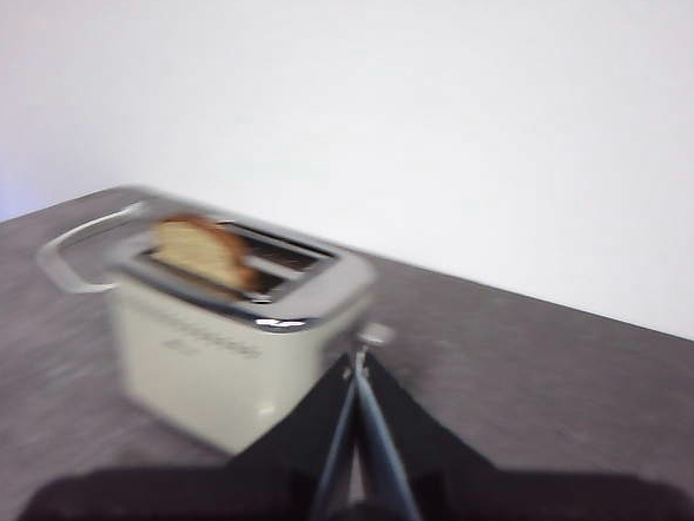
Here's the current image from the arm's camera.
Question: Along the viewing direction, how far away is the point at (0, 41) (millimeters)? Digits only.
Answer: 1220

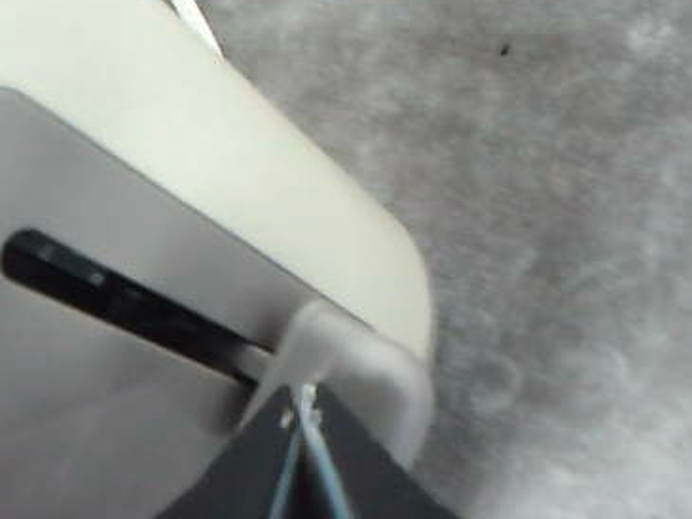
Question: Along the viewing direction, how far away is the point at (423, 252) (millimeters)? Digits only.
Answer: 238

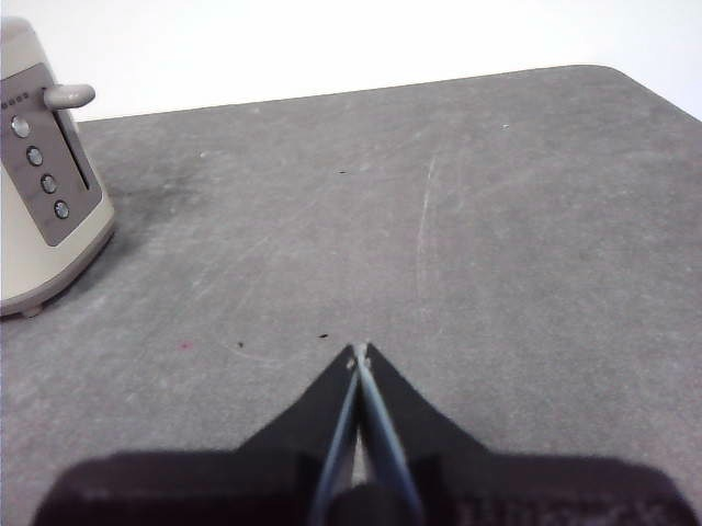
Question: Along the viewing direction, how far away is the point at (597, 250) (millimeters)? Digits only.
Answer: 346

